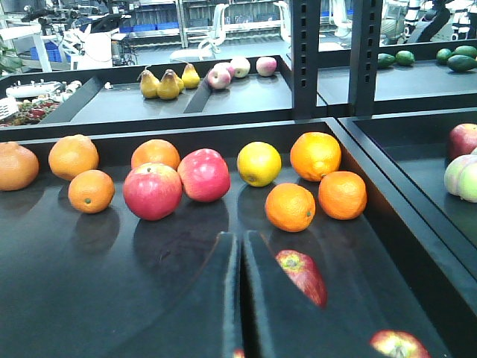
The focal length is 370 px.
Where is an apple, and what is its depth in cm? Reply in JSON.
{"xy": [153, 186], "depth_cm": 59.1}
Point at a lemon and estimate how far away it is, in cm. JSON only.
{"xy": [258, 160], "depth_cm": 66.6}
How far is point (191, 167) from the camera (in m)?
0.624
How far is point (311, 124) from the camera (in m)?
0.795
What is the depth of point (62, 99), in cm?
122.9
